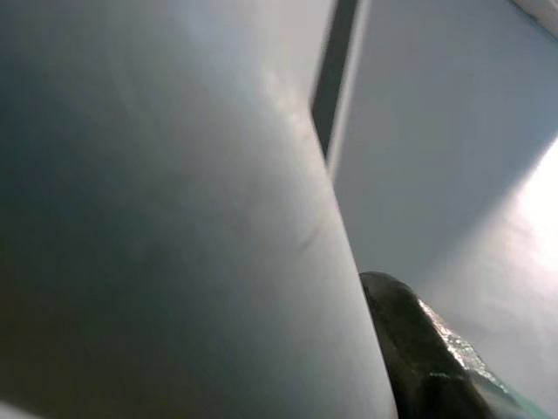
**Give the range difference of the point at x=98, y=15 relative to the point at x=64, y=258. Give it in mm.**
Depth difference is 28 mm.

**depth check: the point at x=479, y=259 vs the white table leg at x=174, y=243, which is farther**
The point at x=479, y=259 is the farther one.

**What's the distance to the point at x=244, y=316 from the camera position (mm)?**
Roughly 88 mm.

